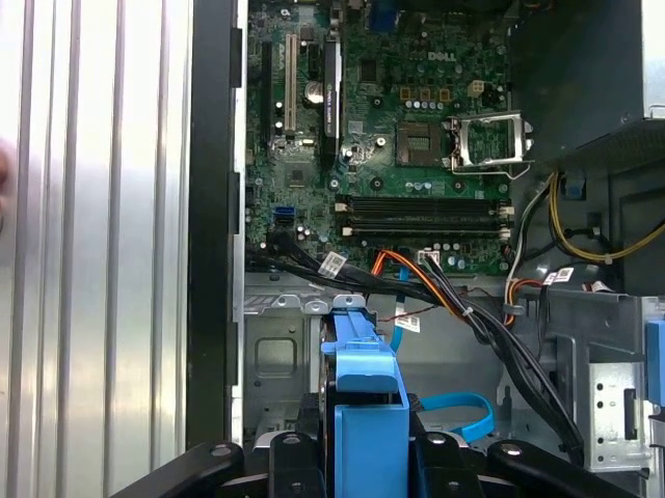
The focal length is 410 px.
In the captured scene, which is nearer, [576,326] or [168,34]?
[576,326]

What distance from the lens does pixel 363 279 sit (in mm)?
299

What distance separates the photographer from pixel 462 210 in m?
0.37

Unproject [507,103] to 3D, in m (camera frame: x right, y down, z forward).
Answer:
(0.165, -0.140, 0.381)

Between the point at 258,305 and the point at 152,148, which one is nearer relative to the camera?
the point at 258,305

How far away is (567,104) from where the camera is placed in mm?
310

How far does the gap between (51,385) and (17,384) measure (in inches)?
1.12

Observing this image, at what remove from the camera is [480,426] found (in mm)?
195

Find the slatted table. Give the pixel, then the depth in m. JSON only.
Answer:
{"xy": [115, 208], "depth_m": 0.371}

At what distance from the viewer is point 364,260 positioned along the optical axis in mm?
362

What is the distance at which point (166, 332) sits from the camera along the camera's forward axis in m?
0.37

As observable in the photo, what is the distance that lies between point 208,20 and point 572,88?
0.26 meters

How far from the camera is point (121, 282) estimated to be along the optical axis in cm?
36.8

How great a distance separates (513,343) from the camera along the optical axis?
0.30m

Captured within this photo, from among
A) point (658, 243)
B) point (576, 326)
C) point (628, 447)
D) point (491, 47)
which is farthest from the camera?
point (491, 47)

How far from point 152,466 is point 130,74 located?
0.36 m

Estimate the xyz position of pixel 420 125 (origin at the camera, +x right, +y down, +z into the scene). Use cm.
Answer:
(8.2, -11.7, 37.4)

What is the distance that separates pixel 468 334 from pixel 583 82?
9.02 inches
